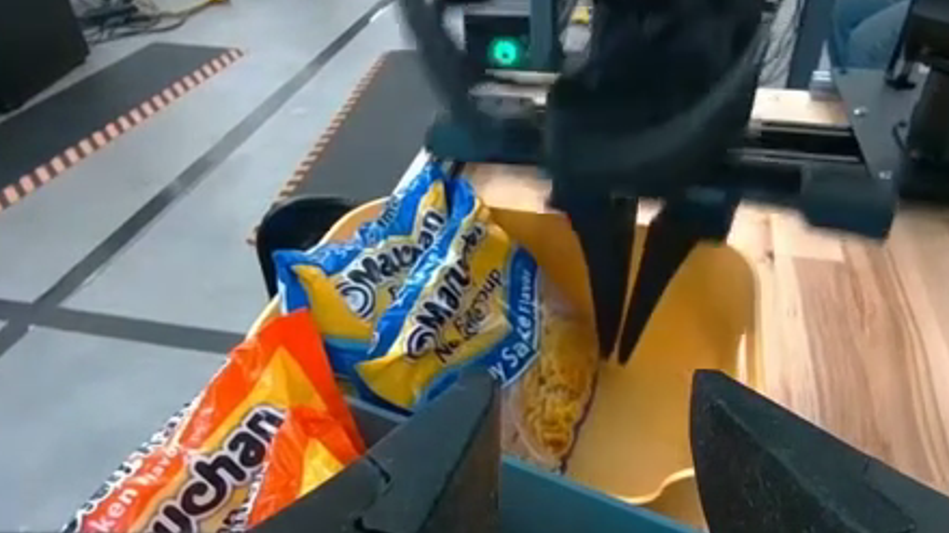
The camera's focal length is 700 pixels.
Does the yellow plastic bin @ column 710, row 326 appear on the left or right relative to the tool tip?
Should be right.
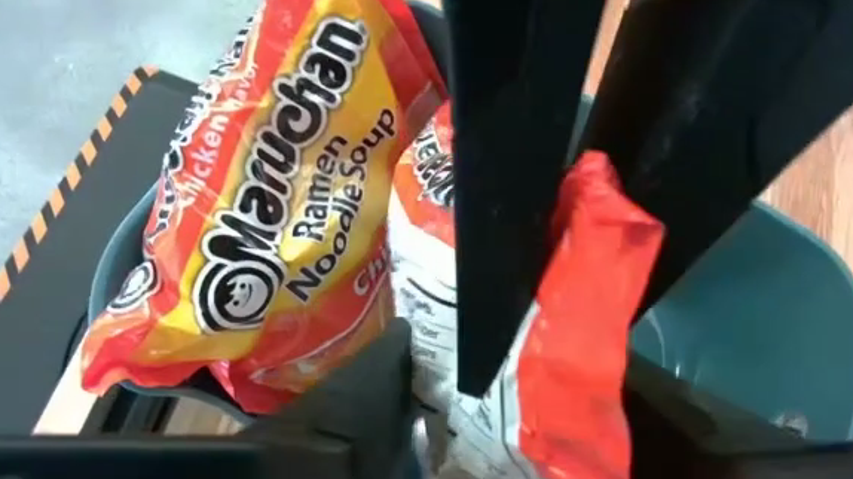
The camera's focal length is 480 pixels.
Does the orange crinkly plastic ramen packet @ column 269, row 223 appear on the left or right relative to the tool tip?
Should be left.
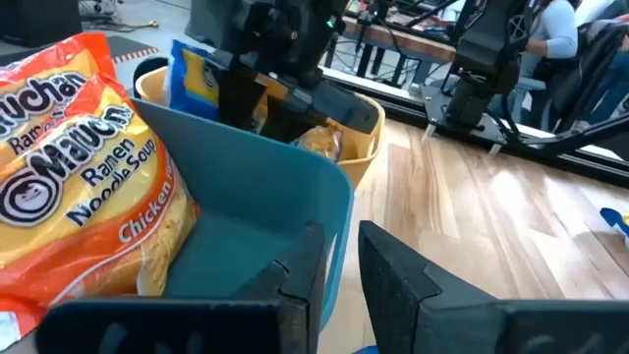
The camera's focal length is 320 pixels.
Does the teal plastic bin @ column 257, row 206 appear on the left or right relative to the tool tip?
Should be left.
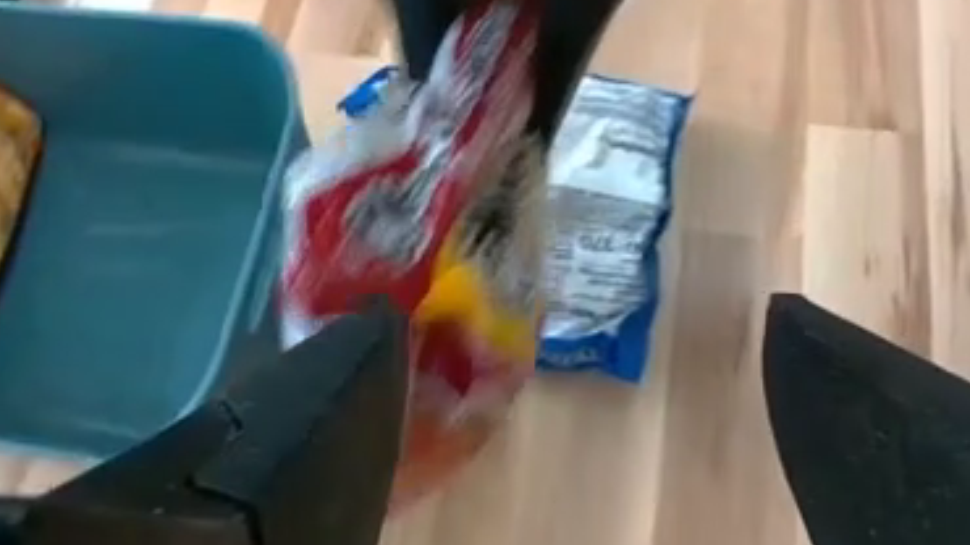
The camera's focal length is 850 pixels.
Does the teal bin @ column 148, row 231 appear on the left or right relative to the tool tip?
Should be left.
